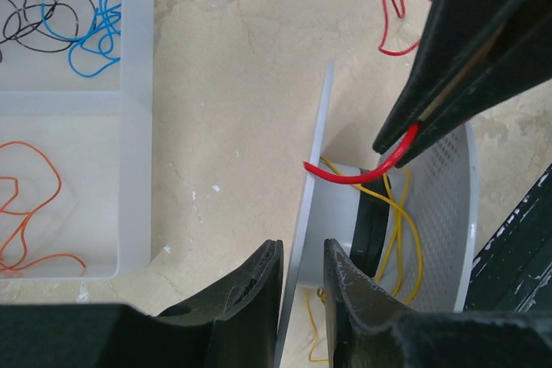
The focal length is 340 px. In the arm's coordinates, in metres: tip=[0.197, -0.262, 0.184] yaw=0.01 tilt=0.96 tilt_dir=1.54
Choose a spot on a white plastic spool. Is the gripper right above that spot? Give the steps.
White plastic spool: pixel (441, 203)
Spot straight below the gripper: (300, 239)
Offset right in the picture ≈ 0.061 m
Offset up in the picture ≈ 0.019 m
Picture right, in the arm's axes = (cos(yaw), sin(yaw)) = (cos(0.01), sin(0.01)) = (1.000, 0.010)
Picture up, in the arm's axes = (-sin(yaw), cos(yaw)) = (-0.010, 1.000)
Move = offset right × picture right + offset up × picture up = 0.061 × (1.000, 0.010) + 0.019 × (-0.010, 1.000) = (0.061, 0.020) m
Goal = tip + move = (0.197, -0.262) + (0.061, 0.020) = (0.258, -0.242) m
Length of the move = √(0.061² + 0.020²) = 0.064 m
Lined up (within 0.02 m)? 0.064 ≥ 0.02, so no
